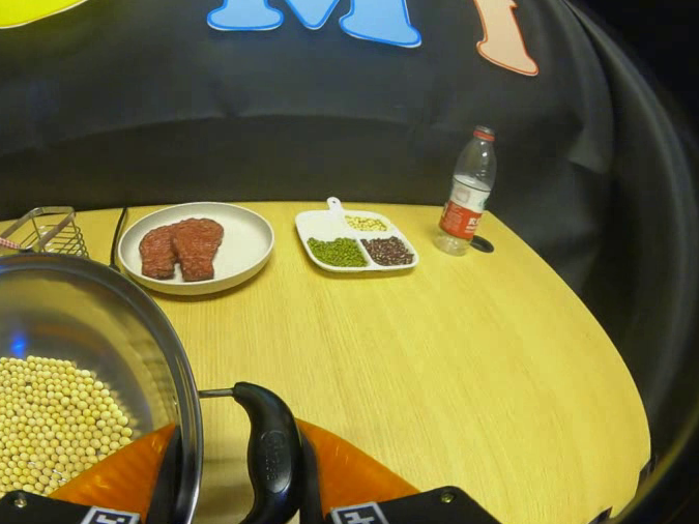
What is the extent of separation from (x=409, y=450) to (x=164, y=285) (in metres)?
0.32

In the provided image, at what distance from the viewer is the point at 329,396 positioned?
279 mm

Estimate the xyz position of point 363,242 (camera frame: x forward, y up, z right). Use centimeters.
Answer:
(48.8, 3.1, 2.2)

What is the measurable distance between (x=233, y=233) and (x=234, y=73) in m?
0.29

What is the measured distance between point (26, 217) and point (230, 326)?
307 mm

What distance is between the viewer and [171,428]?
4.27 inches

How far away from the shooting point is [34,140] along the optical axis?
0.34 meters

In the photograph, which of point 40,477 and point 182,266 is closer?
point 40,477

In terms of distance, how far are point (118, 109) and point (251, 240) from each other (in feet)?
1.09

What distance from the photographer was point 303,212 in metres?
0.53

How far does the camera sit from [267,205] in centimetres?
57.4

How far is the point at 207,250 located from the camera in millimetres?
396

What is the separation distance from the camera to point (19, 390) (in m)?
0.12

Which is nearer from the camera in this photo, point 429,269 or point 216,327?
point 216,327

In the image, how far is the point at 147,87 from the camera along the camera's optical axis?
14.98 inches

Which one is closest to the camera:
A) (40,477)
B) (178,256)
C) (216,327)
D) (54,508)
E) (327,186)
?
(54,508)

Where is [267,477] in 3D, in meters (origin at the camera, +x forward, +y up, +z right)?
(0.090, -0.084, -0.021)
